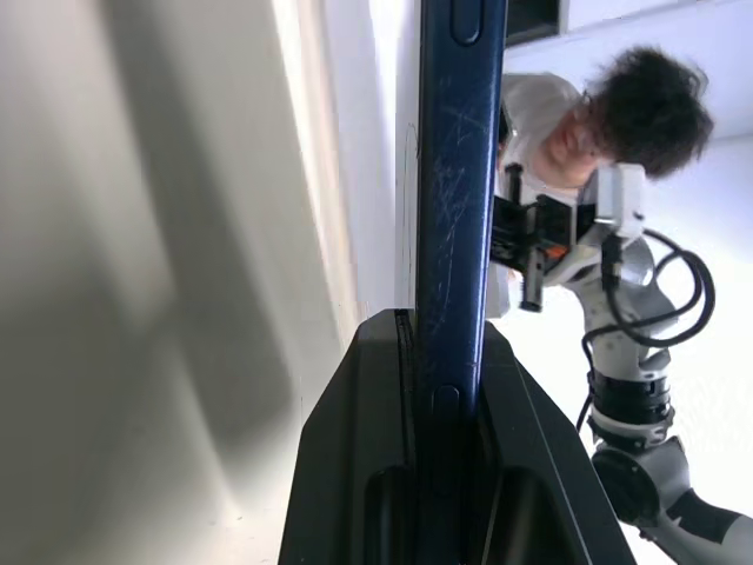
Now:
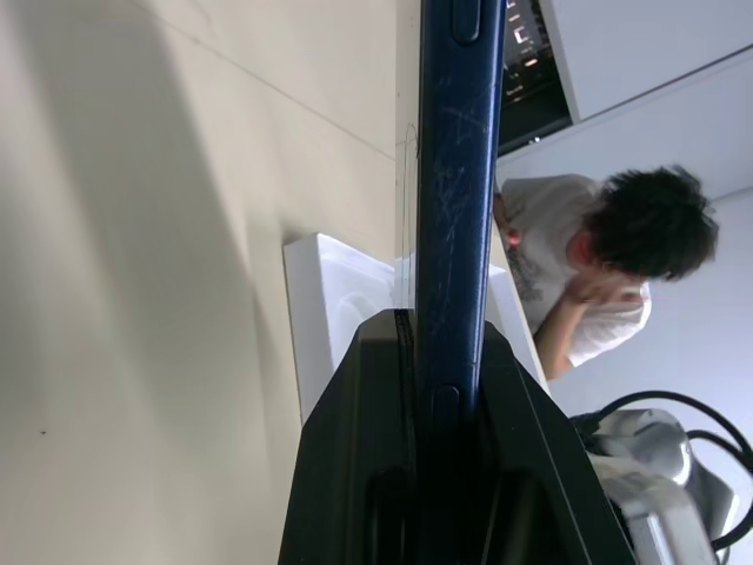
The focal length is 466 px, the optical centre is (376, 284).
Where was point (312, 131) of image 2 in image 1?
out of view
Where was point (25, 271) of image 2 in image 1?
out of view
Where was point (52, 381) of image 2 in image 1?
out of view
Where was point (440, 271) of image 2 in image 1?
on the gripper
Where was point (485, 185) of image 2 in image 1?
on the gripper
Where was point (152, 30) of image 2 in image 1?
out of view
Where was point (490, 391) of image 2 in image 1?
on the gripper
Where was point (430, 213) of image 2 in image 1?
on the gripper
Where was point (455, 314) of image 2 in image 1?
on the gripper
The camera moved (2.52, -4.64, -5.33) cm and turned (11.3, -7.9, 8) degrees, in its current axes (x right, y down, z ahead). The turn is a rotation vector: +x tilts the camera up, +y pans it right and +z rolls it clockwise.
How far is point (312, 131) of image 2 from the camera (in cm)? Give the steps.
Same point in image 1: out of view, so can't triangulate
Estimated depth ≈ 32.1 cm
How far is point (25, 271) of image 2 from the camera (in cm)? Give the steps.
Same point in image 1: out of view, so can't triangulate
Estimated depth ≈ 13.7 cm
